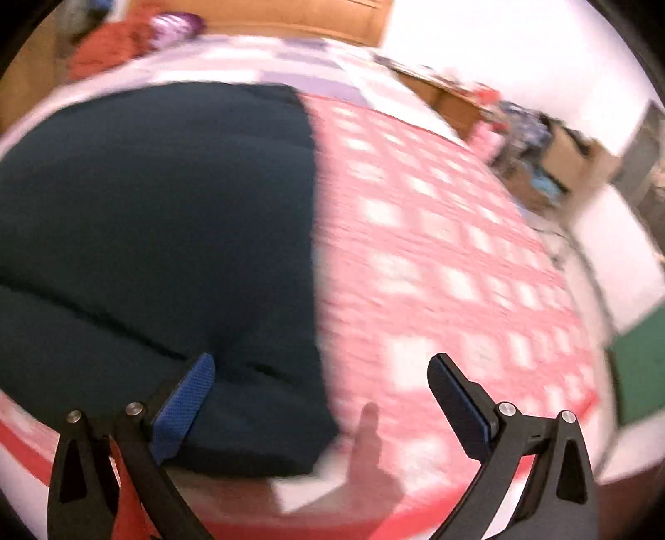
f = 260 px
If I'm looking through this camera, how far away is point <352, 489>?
approximately 11 cm
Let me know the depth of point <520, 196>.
approximately 166 cm
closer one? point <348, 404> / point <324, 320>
point <348, 404>
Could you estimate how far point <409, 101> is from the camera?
approximately 72 cm
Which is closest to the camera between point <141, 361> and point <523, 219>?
point <141, 361>
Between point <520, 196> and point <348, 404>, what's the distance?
approximately 243 cm
